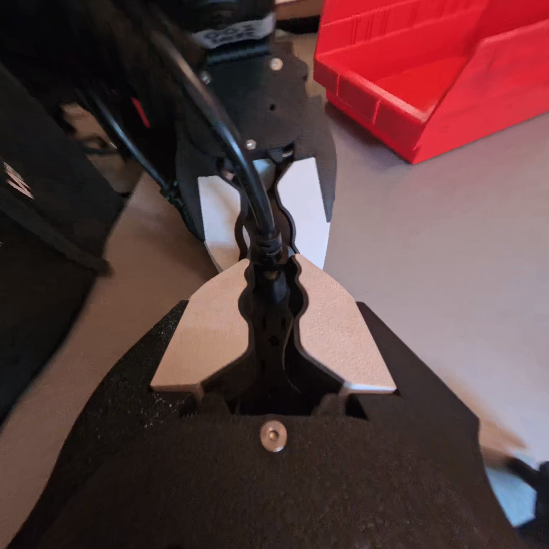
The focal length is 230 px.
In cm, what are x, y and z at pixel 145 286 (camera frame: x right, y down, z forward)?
(-11.8, 1.1, 21.0)

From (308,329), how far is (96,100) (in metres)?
0.21

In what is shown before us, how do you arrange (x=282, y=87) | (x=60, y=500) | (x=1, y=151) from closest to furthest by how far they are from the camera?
(x=60, y=500), (x=282, y=87), (x=1, y=151)

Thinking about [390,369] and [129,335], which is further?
[129,335]

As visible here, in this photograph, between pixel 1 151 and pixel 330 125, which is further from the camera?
pixel 330 125

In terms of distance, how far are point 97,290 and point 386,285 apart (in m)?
0.26

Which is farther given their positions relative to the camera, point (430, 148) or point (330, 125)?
point (330, 125)

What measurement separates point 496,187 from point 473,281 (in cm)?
12.0

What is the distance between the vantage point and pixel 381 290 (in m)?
0.18

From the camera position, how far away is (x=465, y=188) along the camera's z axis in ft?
0.76

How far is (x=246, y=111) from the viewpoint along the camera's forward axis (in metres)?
0.13

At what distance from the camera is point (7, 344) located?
0.512 ft

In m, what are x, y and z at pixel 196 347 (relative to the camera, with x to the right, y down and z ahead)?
(-0.025, 0.023, 0.074)

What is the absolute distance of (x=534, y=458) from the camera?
125mm

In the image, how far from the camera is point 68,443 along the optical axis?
5.2 centimetres

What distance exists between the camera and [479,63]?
0.17 metres

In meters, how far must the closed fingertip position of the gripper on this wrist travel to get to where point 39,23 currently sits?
0.28

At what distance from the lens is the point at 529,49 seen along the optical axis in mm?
182

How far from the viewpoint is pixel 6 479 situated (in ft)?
0.48

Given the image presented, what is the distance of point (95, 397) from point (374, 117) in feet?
1.04

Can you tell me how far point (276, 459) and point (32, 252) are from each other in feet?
0.73

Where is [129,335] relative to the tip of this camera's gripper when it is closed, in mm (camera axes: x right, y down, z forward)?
(-118, 58, 44)

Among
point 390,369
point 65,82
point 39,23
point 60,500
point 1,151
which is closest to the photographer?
point 60,500

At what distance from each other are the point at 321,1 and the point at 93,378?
705 millimetres

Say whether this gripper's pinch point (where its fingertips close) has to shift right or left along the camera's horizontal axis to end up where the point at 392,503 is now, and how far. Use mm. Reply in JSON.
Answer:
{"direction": "right", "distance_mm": 21}

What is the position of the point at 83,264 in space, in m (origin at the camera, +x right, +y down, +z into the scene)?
(-0.166, -0.008, 0.201)

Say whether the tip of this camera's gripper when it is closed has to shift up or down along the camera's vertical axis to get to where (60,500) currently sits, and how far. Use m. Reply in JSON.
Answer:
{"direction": "down", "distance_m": 0.051}
